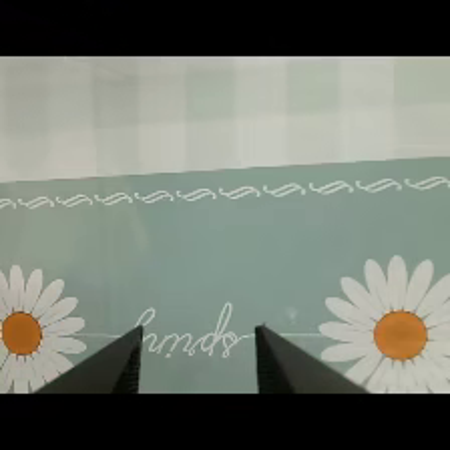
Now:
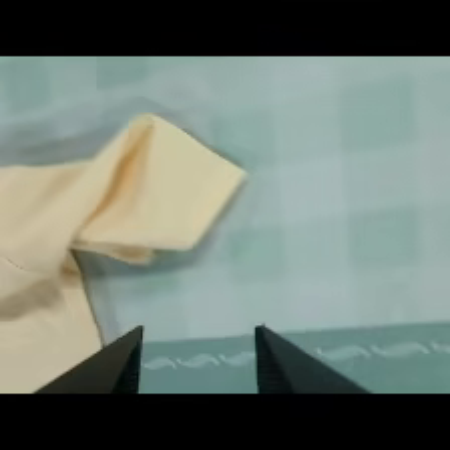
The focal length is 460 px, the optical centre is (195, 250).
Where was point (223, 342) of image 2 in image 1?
[258, 172]
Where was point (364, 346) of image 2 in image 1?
[387, 176]
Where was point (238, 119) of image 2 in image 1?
out of view
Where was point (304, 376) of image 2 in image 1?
on the gripper
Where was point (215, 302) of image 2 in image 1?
[258, 133]
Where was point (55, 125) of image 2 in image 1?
out of view
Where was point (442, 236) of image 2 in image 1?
out of view
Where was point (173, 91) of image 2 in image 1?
out of view
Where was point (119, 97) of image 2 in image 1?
out of view
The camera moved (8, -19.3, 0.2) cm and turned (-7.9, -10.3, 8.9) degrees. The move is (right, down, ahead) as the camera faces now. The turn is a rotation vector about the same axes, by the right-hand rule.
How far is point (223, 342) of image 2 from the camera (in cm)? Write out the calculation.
Same point in image 1: (258, 172)
Lens distortion: small
With the camera's turn undone = (258, 172) rotated by (7.9, 10.3, -8.9) degrees = (330, 84)
Shift in y = 84 - 342 = -258 px
Pixels from centre = 84 - 250 = -166 px
Depth = (focal length · move down - pixels from centre · move ahead) / shift = (460 · (-19.3) - (-166) · 0.2) / (-258) = (-8878 - (-33.2)) / (-258) = -8844.8 / (-258) = 34.3 cm
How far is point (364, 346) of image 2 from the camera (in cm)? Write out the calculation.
Same point in image 1: (387, 176)
Lens distortion: small
With the camera's turn undone = (387, 176) rotated by (7.9, 10.3, -8.9) degrees = (482, 58)
Shift in y = 58 - 346 = -288 px
Pixels from centre = 58 - 250 = -192 px
Depth = (focal length · move down - pixels from centre · move ahead) / shift = (460 · (-19.3) - (-192) · 0.2) / (-288) = (-8878 - (-38.4)) / (-288) = -8839.6 / (-288) = 30.7 cm
